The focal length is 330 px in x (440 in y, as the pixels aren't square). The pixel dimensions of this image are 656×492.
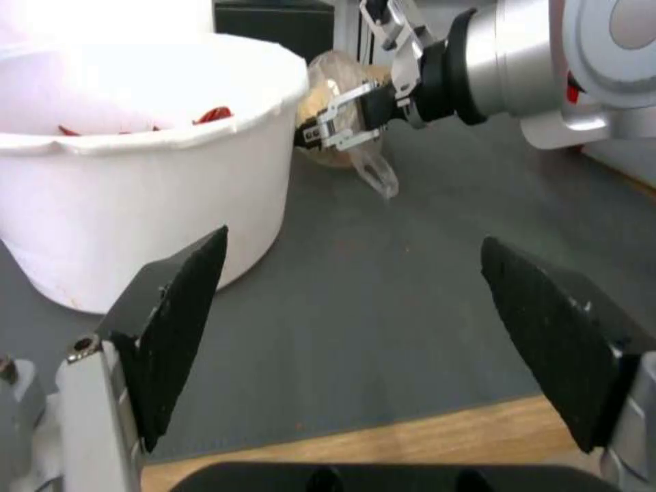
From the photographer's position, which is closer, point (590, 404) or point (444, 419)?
point (590, 404)

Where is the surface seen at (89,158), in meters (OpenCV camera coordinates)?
(-0.113, -0.032, 0.156)

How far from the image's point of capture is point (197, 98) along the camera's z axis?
1.107 ft

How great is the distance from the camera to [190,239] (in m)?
0.198

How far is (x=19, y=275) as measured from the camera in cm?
22.3

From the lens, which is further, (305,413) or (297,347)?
(297,347)

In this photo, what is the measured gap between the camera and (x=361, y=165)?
343 millimetres

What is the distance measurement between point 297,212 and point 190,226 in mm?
117

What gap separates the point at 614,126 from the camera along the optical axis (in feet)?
0.720

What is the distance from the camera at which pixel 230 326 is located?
20.4 cm

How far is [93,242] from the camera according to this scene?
18.2 cm

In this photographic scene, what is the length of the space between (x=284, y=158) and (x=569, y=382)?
0.614 feet

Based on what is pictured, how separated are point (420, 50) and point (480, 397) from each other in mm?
212

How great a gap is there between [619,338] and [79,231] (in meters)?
0.227

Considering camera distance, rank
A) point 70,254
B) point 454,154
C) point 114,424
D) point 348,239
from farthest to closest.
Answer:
1. point 454,154
2. point 348,239
3. point 70,254
4. point 114,424

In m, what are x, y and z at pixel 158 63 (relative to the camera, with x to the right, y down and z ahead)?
(-0.169, -0.138, 0.328)

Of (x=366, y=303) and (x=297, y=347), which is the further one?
(x=366, y=303)

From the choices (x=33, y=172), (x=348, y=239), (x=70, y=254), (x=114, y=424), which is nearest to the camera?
(x=114, y=424)

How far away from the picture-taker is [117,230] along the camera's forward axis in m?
0.180

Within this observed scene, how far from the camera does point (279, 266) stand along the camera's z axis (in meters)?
0.245

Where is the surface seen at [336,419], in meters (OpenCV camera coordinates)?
(0.005, 0.065, 0.166)

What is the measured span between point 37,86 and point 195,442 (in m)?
0.267

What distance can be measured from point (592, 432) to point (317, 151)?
0.315 meters
